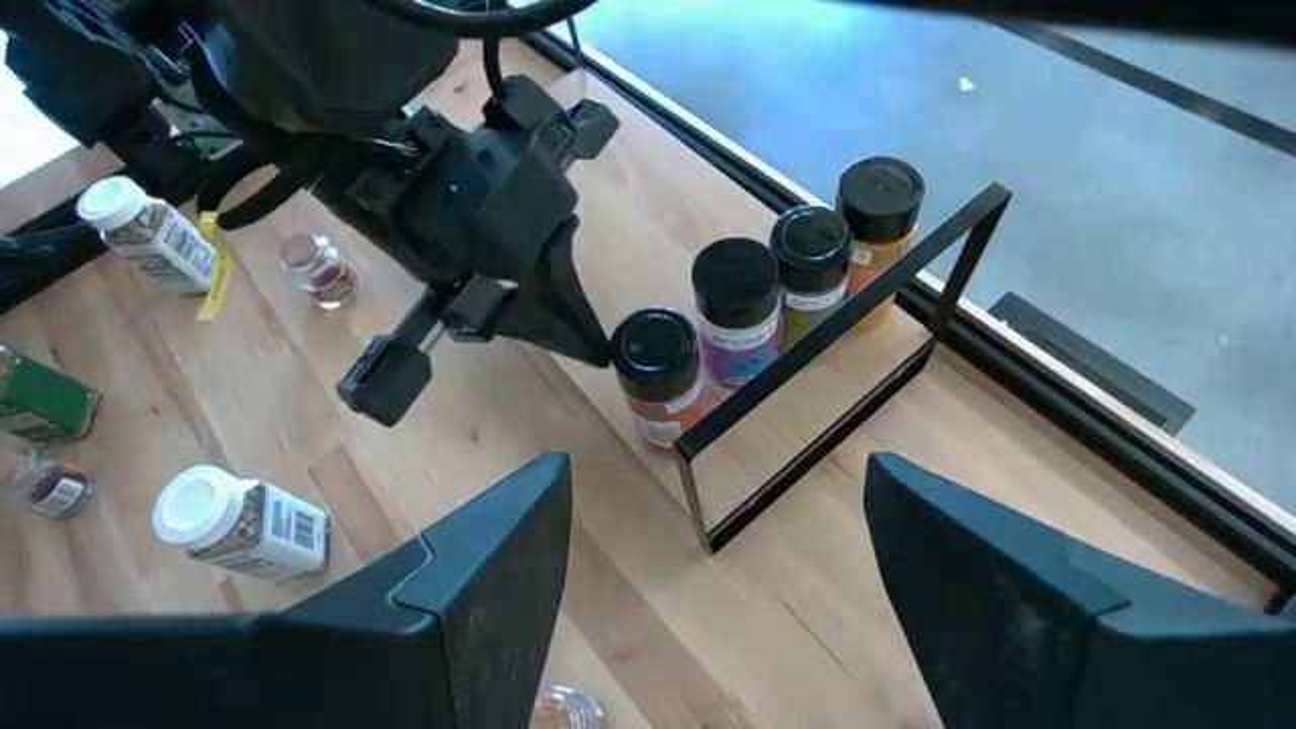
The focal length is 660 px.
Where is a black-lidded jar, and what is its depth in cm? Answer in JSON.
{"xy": [655, 337], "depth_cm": 32.9}
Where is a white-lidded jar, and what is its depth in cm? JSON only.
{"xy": [239, 525], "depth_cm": 37.5}
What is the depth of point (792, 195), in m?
0.530
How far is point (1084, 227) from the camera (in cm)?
143.0
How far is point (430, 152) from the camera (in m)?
0.270
